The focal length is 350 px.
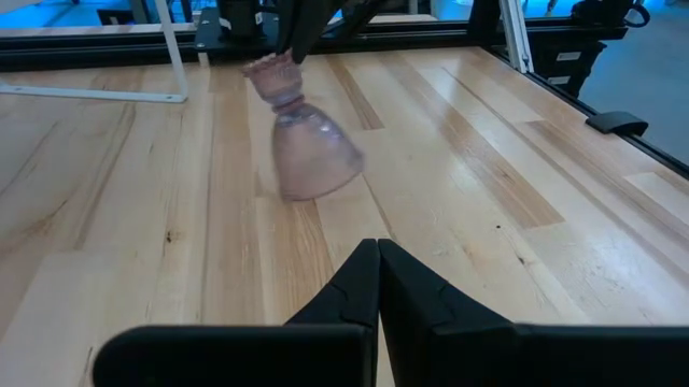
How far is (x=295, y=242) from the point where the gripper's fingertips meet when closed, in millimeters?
131

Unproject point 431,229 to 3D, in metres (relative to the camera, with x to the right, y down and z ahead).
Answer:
(0.059, 0.023, 0.245)

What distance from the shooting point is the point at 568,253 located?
0.232 metres

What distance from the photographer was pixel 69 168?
0.935 feet

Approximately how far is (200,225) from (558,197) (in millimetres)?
272

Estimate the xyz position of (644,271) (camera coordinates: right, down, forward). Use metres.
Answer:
(0.192, 0.048, 0.223)

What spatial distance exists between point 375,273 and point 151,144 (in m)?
0.305

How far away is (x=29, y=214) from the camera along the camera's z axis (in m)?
0.244

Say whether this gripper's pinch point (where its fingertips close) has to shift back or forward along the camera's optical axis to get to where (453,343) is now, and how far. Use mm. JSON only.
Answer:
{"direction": "back", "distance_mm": 60}

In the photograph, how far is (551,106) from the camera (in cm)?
39.5

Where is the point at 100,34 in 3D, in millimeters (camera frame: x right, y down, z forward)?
(-329, -216, 460)

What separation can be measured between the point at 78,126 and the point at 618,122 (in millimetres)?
542

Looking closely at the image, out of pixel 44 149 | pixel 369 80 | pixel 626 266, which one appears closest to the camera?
pixel 626 266

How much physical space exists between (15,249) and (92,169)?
8.6 centimetres

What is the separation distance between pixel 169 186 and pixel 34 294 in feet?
0.346

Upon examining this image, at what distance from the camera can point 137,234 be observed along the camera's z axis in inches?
9.18

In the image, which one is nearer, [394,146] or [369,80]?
[394,146]

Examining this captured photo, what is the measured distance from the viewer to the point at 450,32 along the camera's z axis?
530mm

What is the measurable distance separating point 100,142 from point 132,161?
52 millimetres

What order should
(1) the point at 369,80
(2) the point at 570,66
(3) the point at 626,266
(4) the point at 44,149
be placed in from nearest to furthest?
(3) the point at 626,266
(4) the point at 44,149
(1) the point at 369,80
(2) the point at 570,66

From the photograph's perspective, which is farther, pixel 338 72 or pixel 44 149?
pixel 338 72

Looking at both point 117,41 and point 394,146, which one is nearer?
point 394,146

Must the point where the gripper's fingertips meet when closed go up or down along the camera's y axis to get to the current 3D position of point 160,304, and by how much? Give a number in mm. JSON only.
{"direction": "down", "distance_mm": 42}

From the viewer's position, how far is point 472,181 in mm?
287

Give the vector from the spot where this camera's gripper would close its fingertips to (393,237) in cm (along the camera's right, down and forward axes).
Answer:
(2.2, 0.8, 13.0)

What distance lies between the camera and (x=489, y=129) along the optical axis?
1.156 feet

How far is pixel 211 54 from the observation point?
45.2cm
